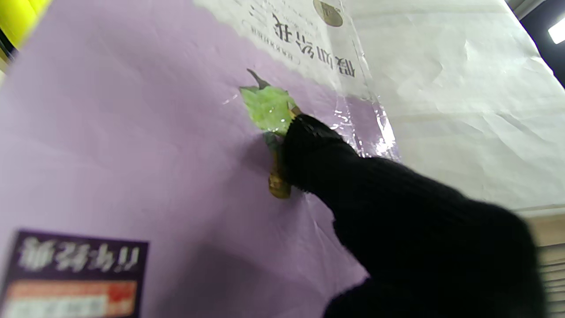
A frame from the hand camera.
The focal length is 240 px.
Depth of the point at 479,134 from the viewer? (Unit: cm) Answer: 53.1 centimeters
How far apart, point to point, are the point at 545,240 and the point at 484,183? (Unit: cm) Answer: 15.9 centimeters
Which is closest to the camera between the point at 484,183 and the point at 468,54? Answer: the point at 484,183
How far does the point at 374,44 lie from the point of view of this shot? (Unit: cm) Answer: 61.9 centimeters
